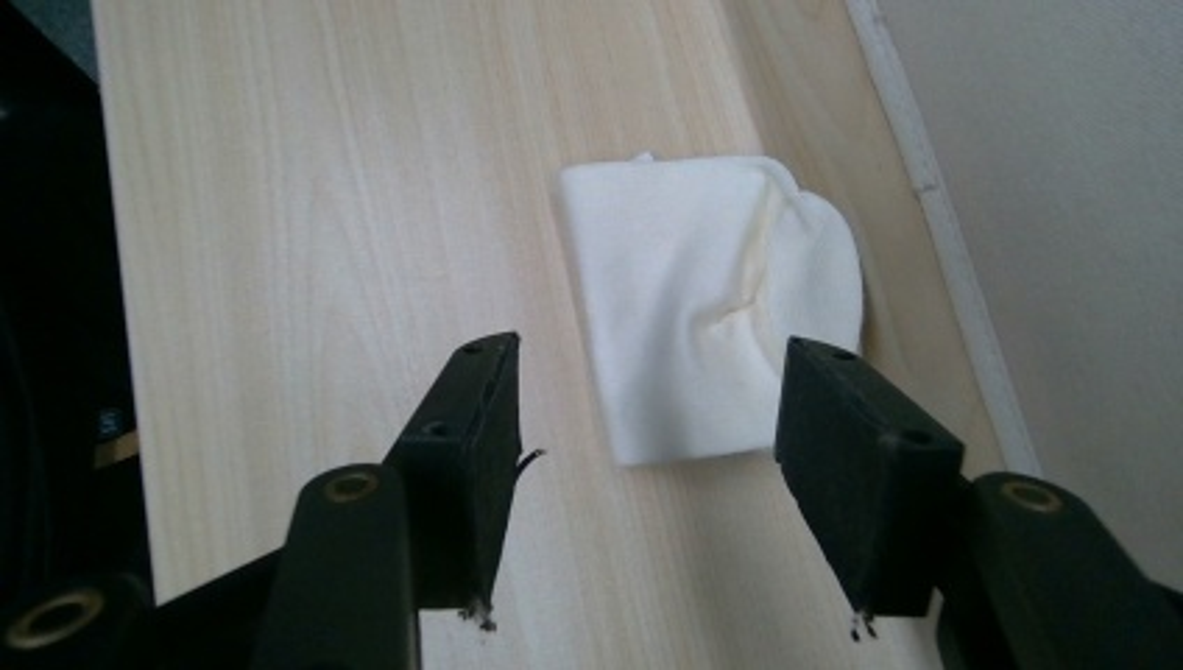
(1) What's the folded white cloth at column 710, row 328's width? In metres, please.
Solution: approximately 0.079 metres
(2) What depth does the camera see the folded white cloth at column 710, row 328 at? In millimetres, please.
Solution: approximately 177 millimetres
